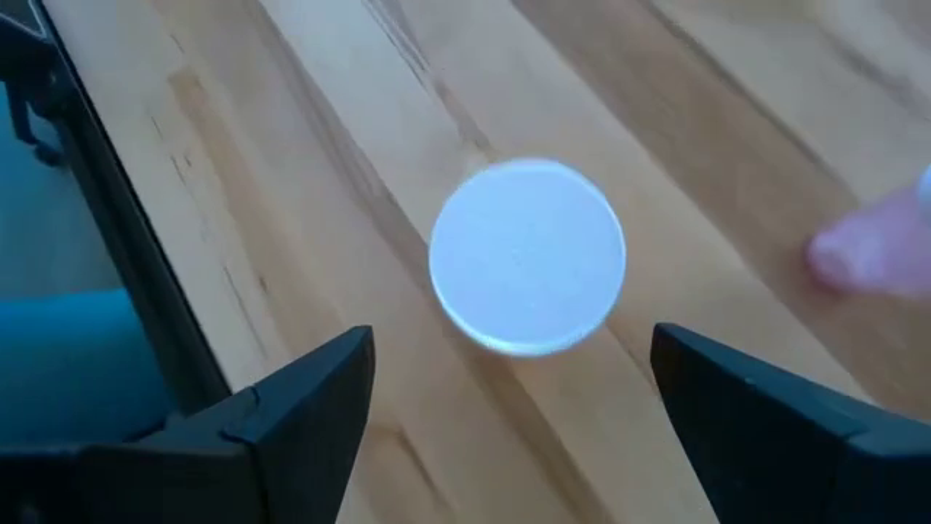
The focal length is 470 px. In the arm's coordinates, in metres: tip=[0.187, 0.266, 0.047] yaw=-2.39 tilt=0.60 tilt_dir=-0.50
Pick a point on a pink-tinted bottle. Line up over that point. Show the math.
Pink-tinted bottle: at (867, 253)
Going straight down, the gripper lands at: (520, 343)
Gap right in the image ≈ 0.102 m
Gap up in the image ≈ 0.029 m
Image right, in the arm's axes = (cos(yaw), sin(yaw)) = (cos(-2.39), sin(-2.39)) = (-0.731, -0.683)
Image up, in the arm's axes = (-sin(yaw), cos(yaw)) = (0.683, -0.731)
Move = gap right × image right + gap up × image up = 0.102 × (-0.731, -0.683) + 0.029 × (0.683, -0.731) = (-0.055, -0.091) m
New position = tip + move = (0.187, 0.266) + (-0.055, -0.091) = (0.132, 0.175) m
Distance to move = √((-0.055)² + (-0.091)²) = 0.106 m
Lined up before moving (within 0.02 m)? 0.106 ≥ 0.02, so no
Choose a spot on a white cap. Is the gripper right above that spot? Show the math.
White cap: at (528, 252)
Going straight down, the gripper lands at: (520, 343)
Gap right in the image ≈ 0.002 m
Gap up in the image ≈ 0.020 m
Image right, in the arm's axes = (cos(yaw), sin(yaw)) = (cos(-2.39), sin(-2.39)) = (-0.731, -0.683)
Image up, in the arm's axes = (-sin(yaw), cos(yaw)) = (0.683, -0.731)
Move = gap right × image right + gap up × image up = 0.002 × (-0.731, -0.683) + 0.020 × (0.683, -0.731) = (0.012, -0.016) m
New position = tip + move = (0.187, 0.266) + (0.012, -0.016) = (0.199, 0.250) m
Distance to move = √(0.012² + (-0.016)²) = 0.02000 m
Lined up (within 0.02 m)? 0.02000 ≥ 0.02, so no
